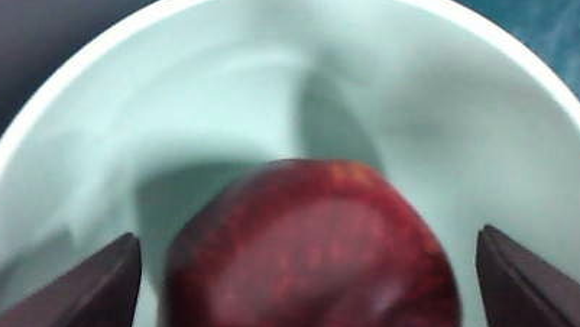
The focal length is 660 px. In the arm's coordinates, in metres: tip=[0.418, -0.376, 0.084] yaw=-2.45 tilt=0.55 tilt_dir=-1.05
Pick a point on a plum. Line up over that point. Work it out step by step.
Plum: pixel (314, 314)
Going straight down, the gripper lands at: (317, 248)
Gap right in the image ≈ -0.002 m
Gap up in the image ≈ -0.010 m
Image right, in the arm's axes = (cos(yaw), sin(yaw)) = (cos(-2.45), sin(-2.45)) = (-0.770, -0.638)
Image up, in the arm's axes = (-sin(yaw), cos(yaw)) = (0.638, -0.770)
Move = gap right × image right + gap up × image up = -0.002 × (-0.770, -0.638) + (-0.010) × (0.638, -0.770) = (-0.005, 0.009) m
Goal = tip + move = (0.418, -0.376) + (-0.005, 0.009) = (0.413, -0.367) m
Distance to move = √((-0.005)² + 0.009²) = 0.010 m
Lined up before the move (within 0.02 m)? 0.010 < 0.02, so yes
